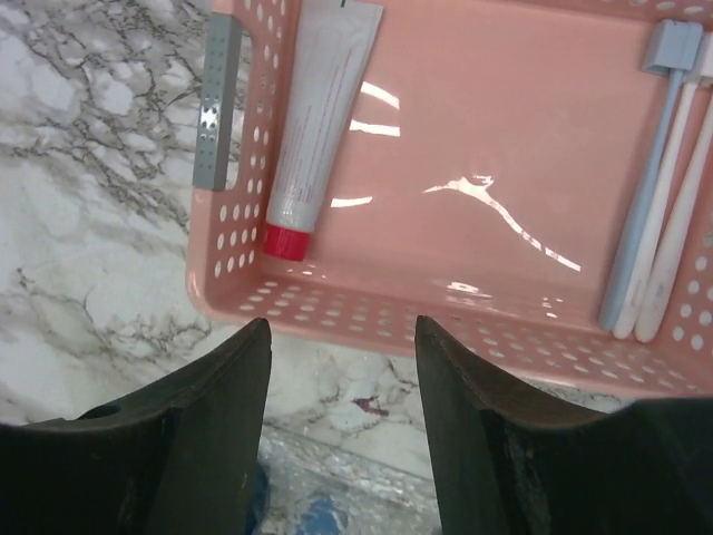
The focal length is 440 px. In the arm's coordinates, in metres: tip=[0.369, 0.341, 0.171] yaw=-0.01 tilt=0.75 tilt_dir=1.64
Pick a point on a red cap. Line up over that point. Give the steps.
Red cap: pixel (285, 244)
Spot straight below the gripper: (368, 272)
Offset right in the picture ≈ -0.047 m
Offset up in the picture ≈ 0.022 m
Picture right, in the arm's axes = (cos(yaw), sin(yaw)) = (cos(-0.01), sin(-0.01)) = (1.000, -0.010)
Picture up, in the arm's axes = (-sin(yaw), cos(yaw)) = (0.010, 1.000)
Move = offset right × picture right + offset up × picture up = -0.047 × (1.000, -0.010) + 0.022 × (0.010, 1.000) = (-0.047, 0.022) m
Target = tip + move = (0.369, 0.341) + (-0.047, 0.022) = (0.322, 0.363) m
Length of the move = √((-0.047)² + 0.022²) = 0.052 m
Lined up before moving (within 0.02 m)? 0.052 ≥ 0.02, so no
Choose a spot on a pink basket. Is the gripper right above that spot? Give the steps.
Pink basket: pixel (488, 166)
Spot straight below the gripper: (368, 272)
Offset right in the picture ≈ 0.077 m
Offset up in the picture ≈ 0.068 m
Picture right, in the arm's axes = (cos(yaw), sin(yaw)) = (cos(-0.01), sin(-0.01)) = (1.000, -0.010)
Picture up, in the arm's axes = (-sin(yaw), cos(yaw)) = (0.010, 1.000)
Move = offset right × picture right + offset up × picture up = 0.077 × (1.000, -0.010) + 0.068 × (0.010, 1.000) = (0.078, 0.067) m
Target = tip + move = (0.369, 0.341) + (0.078, 0.067) = (0.447, 0.408) m
Length of the move = √(0.078² + 0.067²) = 0.103 m
Lined up (within 0.02 m)? 0.103 ≥ 0.02, so no
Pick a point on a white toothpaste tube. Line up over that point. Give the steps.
White toothpaste tube: pixel (335, 33)
Spot straight below the gripper: (368, 272)
Offset right in the picture ≈ -0.015 m
Offset up in the picture ≈ 0.147 m
Picture right, in the arm's axes = (cos(yaw), sin(yaw)) = (cos(-0.01), sin(-0.01)) = (1.000, -0.010)
Picture up, in the arm's axes = (-sin(yaw), cos(yaw)) = (0.010, 1.000)
Move = offset right × picture right + offset up × picture up = -0.015 × (1.000, -0.010) + 0.147 × (0.010, 1.000) = (-0.014, 0.147) m
Target = tip + move = (0.369, 0.341) + (-0.014, 0.147) = (0.355, 0.488) m
Length of the move = √((-0.014)² + 0.147²) = 0.148 m
Lined up before moving (within 0.02 m)? 0.148 ≥ 0.02, so no
